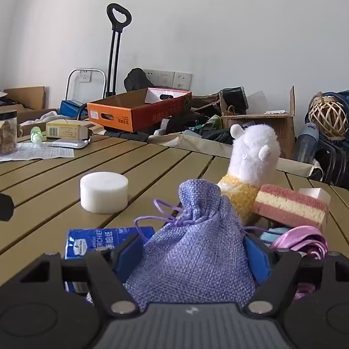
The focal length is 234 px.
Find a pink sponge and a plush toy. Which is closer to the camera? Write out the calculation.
Pink sponge: pixel (289, 205), depth: about 20.7 cm
Plush toy: pixel (250, 158), depth: about 23.4 cm
Comparison: 20.7 < 23.4
Closer to the camera: pink sponge
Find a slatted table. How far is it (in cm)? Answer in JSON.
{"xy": [161, 165], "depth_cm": 45.4}
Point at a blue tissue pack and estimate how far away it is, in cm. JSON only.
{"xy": [92, 241], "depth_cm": 16.6}
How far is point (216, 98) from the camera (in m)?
0.979
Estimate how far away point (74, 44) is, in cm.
111.5
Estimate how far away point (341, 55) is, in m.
0.846
